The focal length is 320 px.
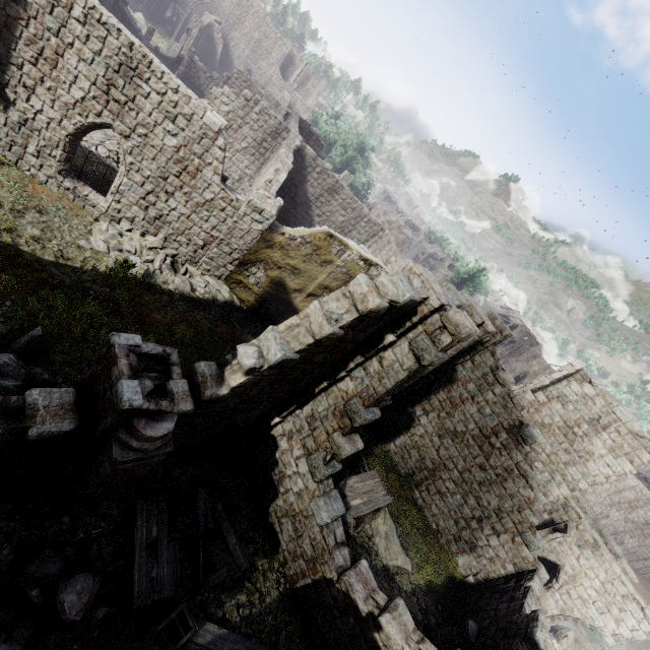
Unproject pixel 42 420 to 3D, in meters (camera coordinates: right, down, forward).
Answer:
(-4.31, 1.46, 4.95)

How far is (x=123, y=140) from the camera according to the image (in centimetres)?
1201

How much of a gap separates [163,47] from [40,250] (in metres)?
47.4

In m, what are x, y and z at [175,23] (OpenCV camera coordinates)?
(-24.78, -49.80, 53.75)

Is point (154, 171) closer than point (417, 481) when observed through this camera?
Yes

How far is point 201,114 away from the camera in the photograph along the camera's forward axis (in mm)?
11594

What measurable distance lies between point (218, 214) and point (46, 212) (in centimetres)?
605

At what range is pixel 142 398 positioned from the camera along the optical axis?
17.1ft

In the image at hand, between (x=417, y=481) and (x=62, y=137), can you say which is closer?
(x=62, y=137)

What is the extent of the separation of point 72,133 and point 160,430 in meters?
12.5

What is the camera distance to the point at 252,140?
2062cm

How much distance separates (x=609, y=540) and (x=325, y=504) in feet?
64.8

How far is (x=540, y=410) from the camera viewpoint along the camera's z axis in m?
18.0

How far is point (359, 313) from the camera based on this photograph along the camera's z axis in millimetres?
6578

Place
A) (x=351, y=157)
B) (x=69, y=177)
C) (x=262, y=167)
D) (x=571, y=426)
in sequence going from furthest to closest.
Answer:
(x=351, y=157) > (x=262, y=167) > (x=571, y=426) > (x=69, y=177)

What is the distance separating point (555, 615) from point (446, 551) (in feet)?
24.1

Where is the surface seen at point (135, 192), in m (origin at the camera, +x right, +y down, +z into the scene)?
(-7.66, -5.36, 13.15)

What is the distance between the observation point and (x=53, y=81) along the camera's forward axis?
10812 mm

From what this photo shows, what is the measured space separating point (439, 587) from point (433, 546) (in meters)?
2.17

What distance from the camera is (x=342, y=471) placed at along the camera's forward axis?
44.5 ft

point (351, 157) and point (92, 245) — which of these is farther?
point (351, 157)

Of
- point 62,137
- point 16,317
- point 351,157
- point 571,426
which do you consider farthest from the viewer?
point 351,157

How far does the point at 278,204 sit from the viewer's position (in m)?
14.0
